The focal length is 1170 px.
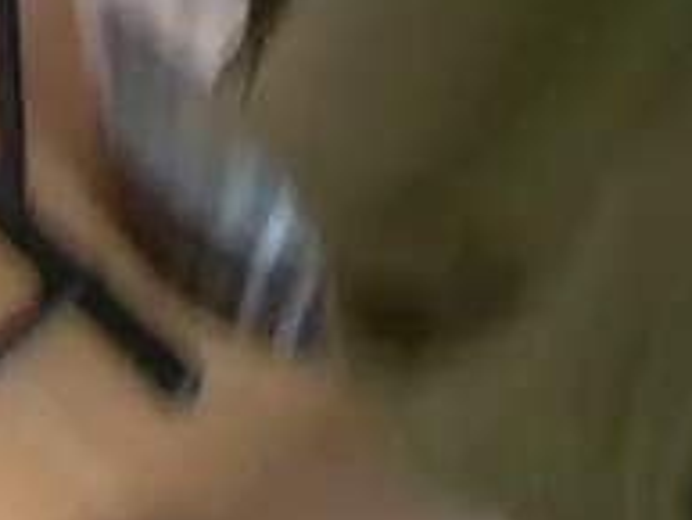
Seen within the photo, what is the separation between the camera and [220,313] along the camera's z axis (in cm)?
82.2

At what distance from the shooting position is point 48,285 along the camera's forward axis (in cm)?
83.1

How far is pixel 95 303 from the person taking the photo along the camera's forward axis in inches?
32.64

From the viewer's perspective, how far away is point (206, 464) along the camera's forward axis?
0.809 meters

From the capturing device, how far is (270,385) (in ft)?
2.796

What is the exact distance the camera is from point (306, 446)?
83.7 cm
